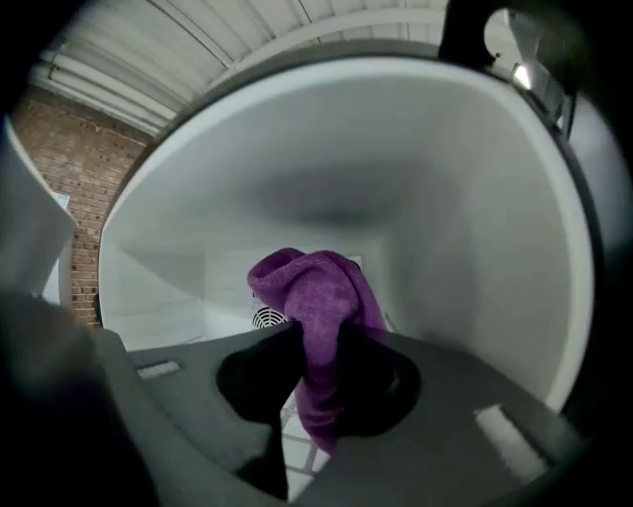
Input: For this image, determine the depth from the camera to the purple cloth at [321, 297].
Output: Approximately 9.2 centimetres
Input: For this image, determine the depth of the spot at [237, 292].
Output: Approximately 24.9 centimetres
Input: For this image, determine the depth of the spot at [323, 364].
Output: Approximately 8.6 centimetres
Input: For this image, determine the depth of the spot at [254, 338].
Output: Approximately 6.6 centimetres
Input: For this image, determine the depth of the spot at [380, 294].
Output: Approximately 19.4 centimetres
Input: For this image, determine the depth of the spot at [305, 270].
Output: Approximately 9.8 centimetres
